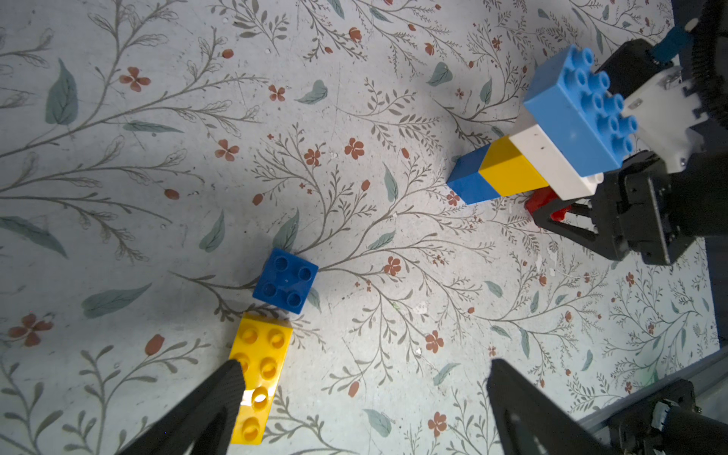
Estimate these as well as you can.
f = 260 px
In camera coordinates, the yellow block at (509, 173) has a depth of 18.8 cm.
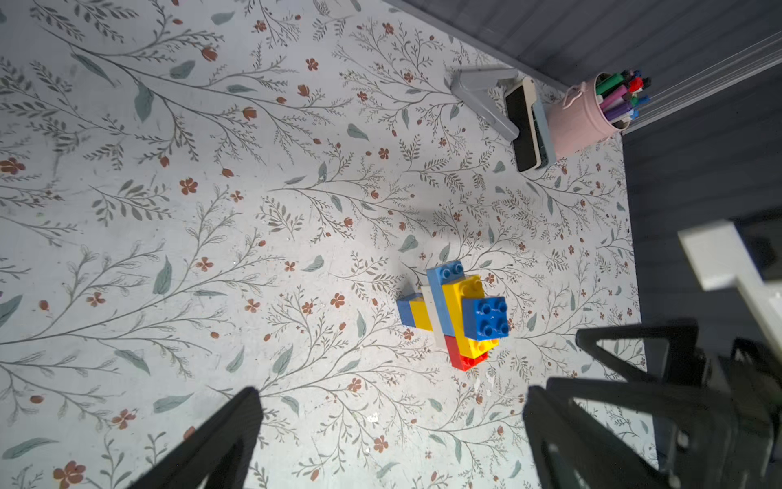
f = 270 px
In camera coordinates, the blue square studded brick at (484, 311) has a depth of 22.4 cm.
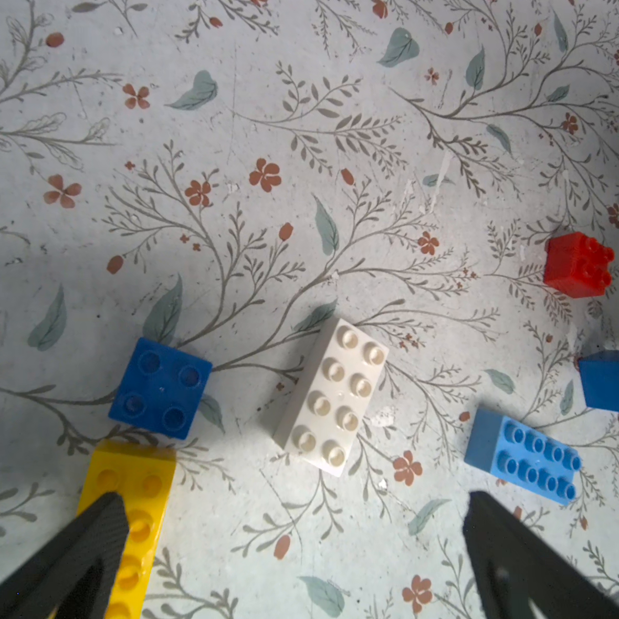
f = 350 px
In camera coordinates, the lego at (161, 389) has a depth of 14.3 cm.
